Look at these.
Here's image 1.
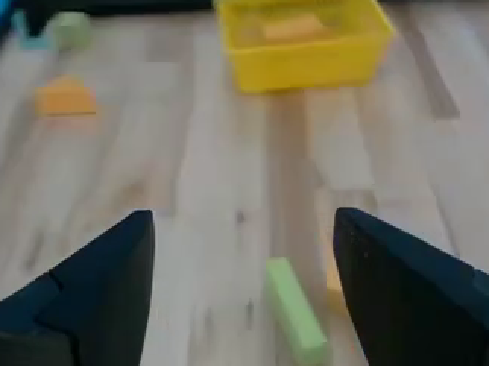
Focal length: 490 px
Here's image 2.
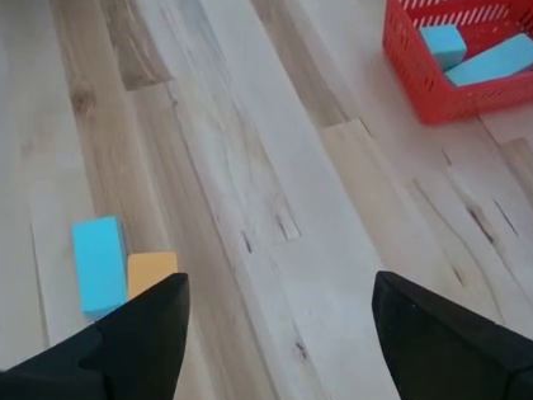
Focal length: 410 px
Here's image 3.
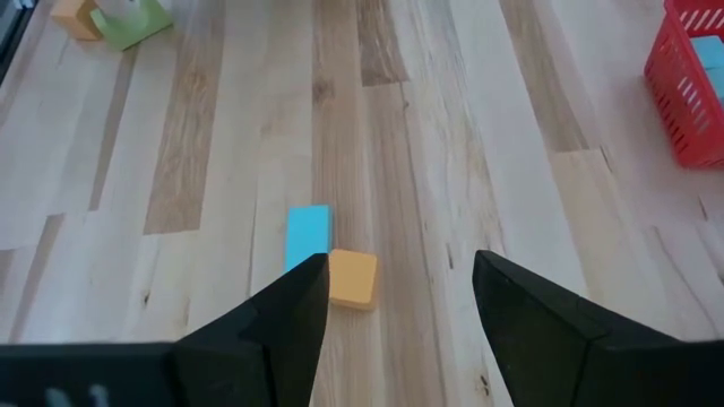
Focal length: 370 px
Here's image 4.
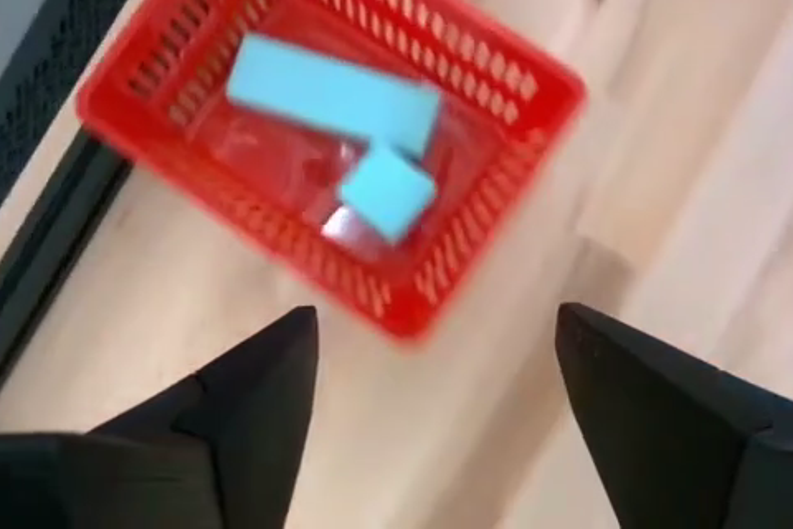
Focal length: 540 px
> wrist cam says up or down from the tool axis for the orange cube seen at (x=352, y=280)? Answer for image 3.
Down.
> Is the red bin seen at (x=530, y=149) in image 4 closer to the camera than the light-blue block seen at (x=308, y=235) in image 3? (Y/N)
Y.
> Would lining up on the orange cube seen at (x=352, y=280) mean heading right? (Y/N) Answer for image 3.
N.
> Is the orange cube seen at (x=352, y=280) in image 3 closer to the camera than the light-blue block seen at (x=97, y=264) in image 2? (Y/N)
Y.
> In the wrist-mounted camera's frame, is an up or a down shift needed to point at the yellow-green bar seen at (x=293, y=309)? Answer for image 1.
Down.
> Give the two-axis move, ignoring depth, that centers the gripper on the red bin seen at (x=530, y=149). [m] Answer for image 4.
0.043m to the right, then 0.018m up.
